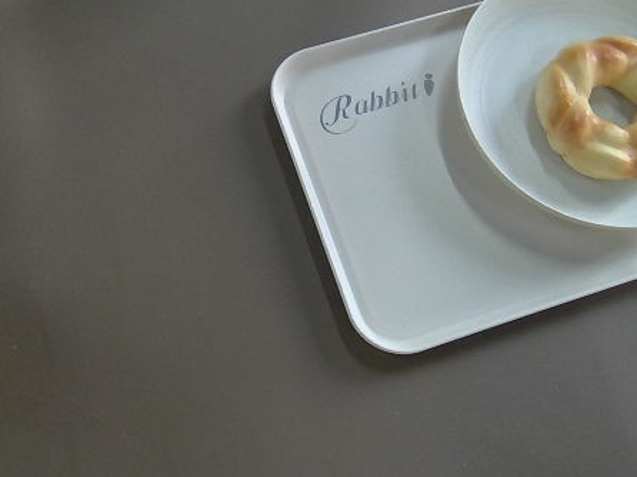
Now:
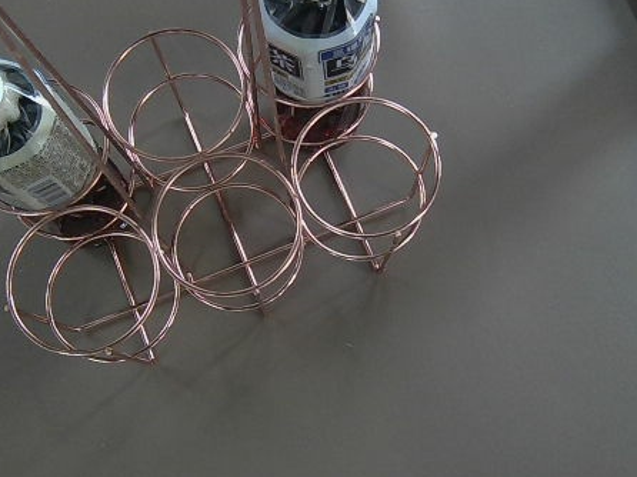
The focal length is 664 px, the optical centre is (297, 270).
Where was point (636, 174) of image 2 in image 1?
[263, 379]
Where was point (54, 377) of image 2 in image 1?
out of view
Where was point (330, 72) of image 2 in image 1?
out of view
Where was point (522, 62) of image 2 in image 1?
[142, 234]
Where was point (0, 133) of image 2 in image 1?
out of view
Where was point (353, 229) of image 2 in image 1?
out of view
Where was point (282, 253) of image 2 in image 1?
out of view
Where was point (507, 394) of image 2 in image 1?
out of view
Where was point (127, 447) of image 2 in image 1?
out of view
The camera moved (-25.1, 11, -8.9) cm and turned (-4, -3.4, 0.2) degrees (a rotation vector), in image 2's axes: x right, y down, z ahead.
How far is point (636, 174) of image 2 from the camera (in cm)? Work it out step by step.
In image 1: (263, 379)
Lens distortion: small
Without the rotation = (263, 379) rotated by (4, 3.4, -0.2) degrees = (303, 332)
Parallax in x = 303 - 636 = -333 px
Pixels from centre = 303 - 297 = 6 px
Depth = (focal length * move right - pixels from centre * move ahead) / parallax = (664 * (-25.1) - 6 * (-8.9)) / (-333) = (-16666.4 - (-53.4)) / (-333) = -16613 / (-333) = 49.9 cm
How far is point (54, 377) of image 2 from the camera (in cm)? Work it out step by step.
In image 1: out of view, so can't triangulate
Depth: about 47.6 cm
